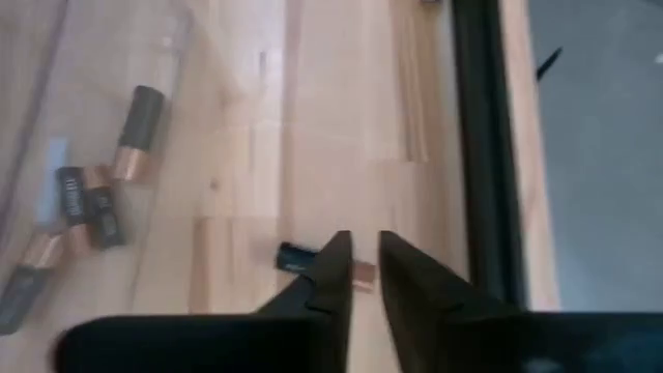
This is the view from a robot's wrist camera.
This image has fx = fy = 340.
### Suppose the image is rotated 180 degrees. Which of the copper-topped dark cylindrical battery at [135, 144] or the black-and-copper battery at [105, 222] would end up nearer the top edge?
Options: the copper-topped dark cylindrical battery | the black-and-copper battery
the black-and-copper battery

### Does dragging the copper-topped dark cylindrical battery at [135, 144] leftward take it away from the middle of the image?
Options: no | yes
yes

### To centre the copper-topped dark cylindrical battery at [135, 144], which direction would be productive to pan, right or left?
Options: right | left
left

